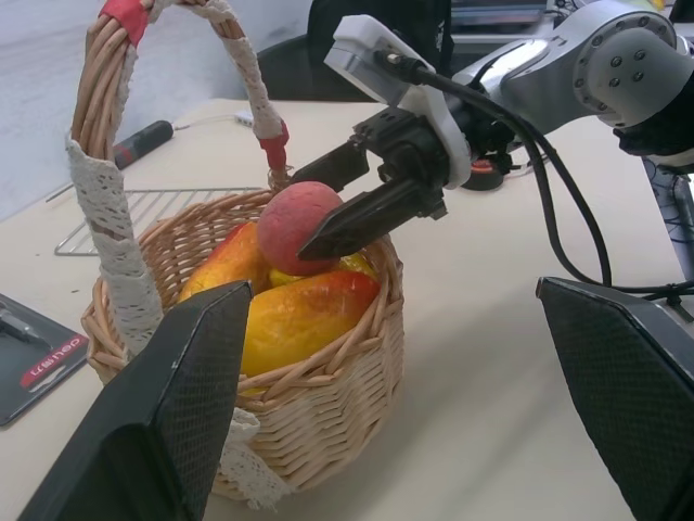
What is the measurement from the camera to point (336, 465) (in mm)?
230

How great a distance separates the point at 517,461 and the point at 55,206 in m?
0.644

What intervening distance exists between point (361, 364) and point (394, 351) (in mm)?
36

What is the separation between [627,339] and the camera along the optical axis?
70 millimetres

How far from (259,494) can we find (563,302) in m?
0.206

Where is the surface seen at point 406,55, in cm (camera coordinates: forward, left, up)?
(20.5, -2.9, 10.0)

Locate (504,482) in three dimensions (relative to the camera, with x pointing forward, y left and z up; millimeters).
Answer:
(248, -93, -129)

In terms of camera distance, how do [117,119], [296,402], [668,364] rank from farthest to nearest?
[296,402] > [117,119] > [668,364]

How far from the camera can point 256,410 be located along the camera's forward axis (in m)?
0.190

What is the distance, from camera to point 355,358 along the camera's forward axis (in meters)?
0.203

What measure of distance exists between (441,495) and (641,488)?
0.666ft

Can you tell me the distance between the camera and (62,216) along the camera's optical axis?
22.56 inches

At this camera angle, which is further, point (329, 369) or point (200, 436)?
point (329, 369)

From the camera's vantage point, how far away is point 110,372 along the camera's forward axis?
0.651 feet

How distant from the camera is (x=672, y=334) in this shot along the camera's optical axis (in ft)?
0.218

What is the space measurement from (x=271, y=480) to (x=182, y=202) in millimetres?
441

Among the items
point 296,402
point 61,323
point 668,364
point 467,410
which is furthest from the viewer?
point 61,323

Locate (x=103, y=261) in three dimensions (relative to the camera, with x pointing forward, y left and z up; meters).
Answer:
(0.145, 0.082, 0.001)

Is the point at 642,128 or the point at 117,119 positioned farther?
the point at 642,128

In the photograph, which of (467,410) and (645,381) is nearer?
(645,381)

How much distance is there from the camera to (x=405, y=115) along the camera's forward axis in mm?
231

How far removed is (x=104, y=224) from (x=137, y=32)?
6.6 cm

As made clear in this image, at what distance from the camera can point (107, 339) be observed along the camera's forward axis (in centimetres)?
20.5
